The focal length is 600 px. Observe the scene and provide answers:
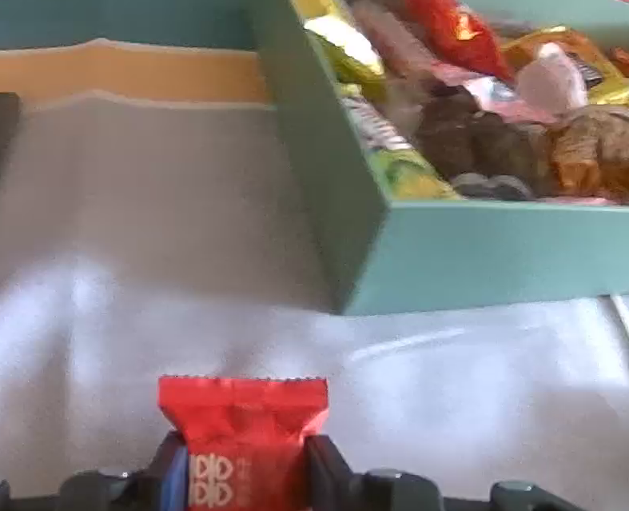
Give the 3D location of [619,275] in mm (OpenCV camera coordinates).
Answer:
(139, 6, 245)

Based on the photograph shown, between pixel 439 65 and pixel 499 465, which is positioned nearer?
pixel 499 465

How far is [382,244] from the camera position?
0.187 metres

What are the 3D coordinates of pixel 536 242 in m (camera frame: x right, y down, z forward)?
(0.081, -0.006, 0.208)

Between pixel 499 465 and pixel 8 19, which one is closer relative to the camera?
pixel 499 465

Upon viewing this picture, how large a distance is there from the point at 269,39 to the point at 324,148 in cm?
10.3

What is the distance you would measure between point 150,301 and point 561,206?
0.483 feet

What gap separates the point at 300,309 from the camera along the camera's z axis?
21.5 centimetres

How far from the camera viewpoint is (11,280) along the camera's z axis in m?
0.193

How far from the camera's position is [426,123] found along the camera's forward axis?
28.0 cm

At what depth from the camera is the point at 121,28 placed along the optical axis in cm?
31.1

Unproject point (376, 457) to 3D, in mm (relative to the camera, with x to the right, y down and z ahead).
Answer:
(21, 64, 184)

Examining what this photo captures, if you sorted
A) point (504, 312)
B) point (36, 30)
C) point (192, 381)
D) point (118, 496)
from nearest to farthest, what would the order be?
point (118, 496)
point (192, 381)
point (504, 312)
point (36, 30)

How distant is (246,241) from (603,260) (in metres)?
0.148

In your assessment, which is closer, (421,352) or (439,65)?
(421,352)

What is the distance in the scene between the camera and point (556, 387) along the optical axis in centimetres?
21.9

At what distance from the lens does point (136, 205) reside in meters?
0.228

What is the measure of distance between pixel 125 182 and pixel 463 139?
15.5 cm

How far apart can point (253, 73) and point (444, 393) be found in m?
0.191

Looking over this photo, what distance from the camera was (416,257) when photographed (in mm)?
196

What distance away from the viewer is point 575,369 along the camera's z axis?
228mm

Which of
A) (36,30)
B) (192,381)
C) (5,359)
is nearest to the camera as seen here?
(192,381)

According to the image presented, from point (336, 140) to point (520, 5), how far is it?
27.8 cm
